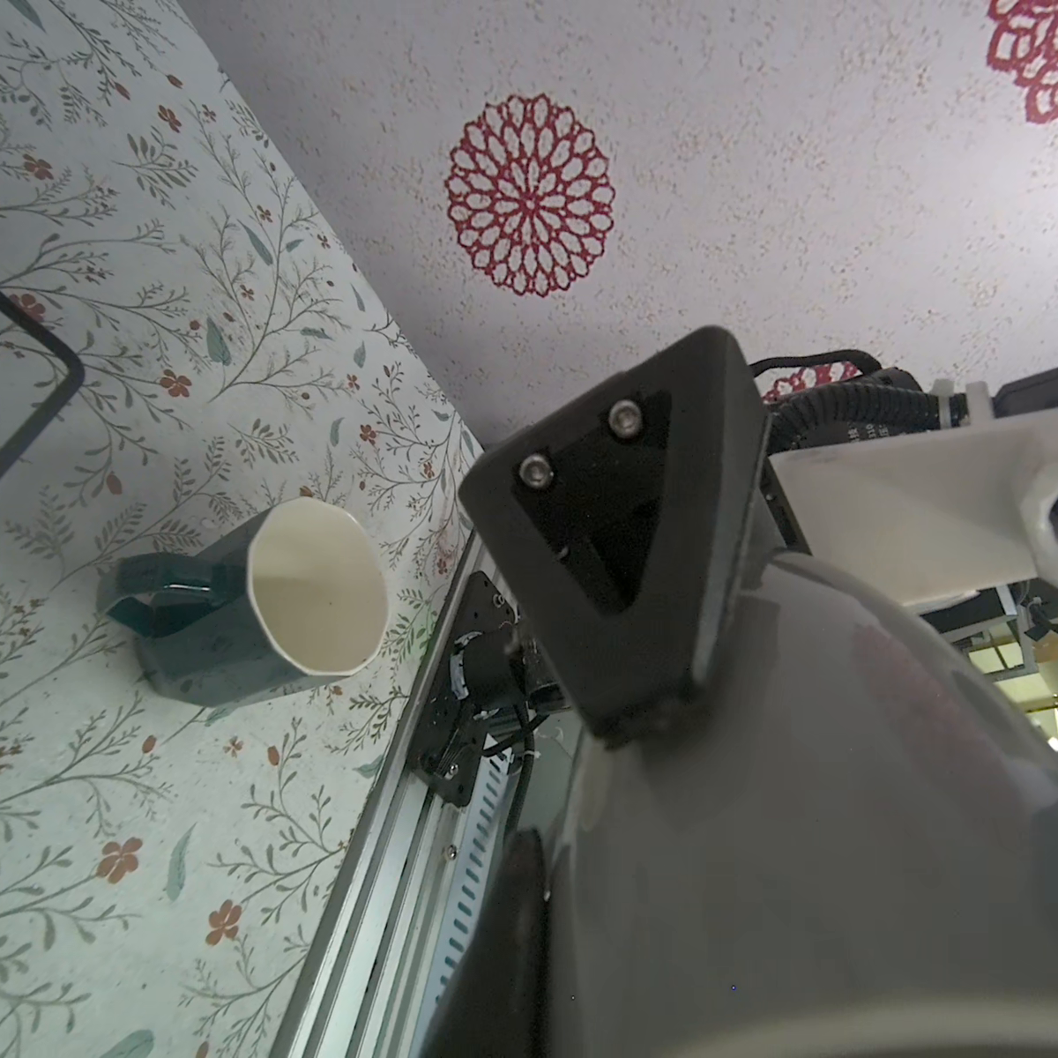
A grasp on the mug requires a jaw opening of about 7 cm.
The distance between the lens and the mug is 33 cm.
